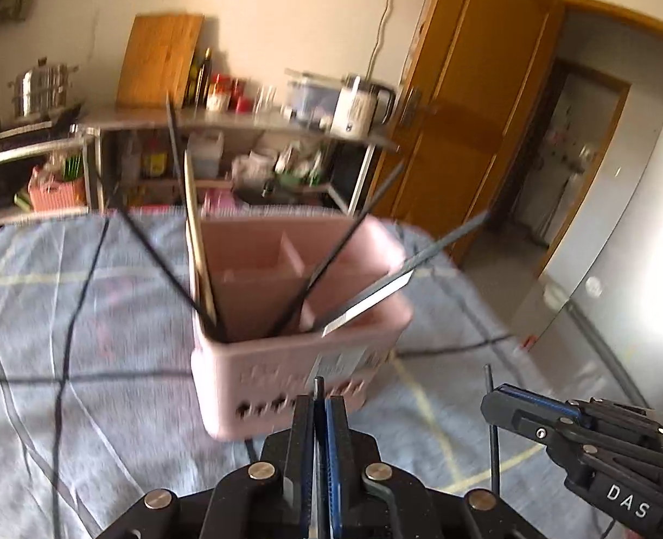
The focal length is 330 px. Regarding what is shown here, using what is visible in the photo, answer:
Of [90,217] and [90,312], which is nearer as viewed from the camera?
[90,312]

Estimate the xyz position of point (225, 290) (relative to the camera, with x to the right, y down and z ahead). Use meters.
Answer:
(-0.066, 0.012, 0.203)

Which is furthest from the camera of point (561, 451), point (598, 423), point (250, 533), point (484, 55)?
point (484, 55)

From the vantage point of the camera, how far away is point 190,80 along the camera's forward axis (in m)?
1.185

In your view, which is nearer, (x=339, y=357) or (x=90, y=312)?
(x=339, y=357)

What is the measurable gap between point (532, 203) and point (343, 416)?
152.57 inches

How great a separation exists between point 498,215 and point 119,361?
11.237 feet

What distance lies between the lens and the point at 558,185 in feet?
10.323

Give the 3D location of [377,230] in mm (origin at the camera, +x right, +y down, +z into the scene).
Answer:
(37, -32, 273)

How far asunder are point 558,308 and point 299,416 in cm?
268.6

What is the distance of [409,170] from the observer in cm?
149.3

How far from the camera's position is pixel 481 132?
1.466 m

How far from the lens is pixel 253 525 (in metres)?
0.058

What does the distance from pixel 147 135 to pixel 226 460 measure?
1.407 metres

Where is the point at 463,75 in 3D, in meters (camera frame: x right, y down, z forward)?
(0.586, -0.898, 1.240)

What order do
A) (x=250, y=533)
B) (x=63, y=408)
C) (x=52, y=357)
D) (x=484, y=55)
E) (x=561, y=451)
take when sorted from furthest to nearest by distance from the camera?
1. (x=484, y=55)
2. (x=52, y=357)
3. (x=63, y=408)
4. (x=561, y=451)
5. (x=250, y=533)

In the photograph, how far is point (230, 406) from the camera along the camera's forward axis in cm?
21.0

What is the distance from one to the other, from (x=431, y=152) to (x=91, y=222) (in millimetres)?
1423

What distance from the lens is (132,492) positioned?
0.165m

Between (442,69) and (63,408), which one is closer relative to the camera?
(63,408)

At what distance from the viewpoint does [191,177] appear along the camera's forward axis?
6.49 inches

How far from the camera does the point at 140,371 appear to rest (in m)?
0.251

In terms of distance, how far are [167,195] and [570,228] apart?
9.501ft
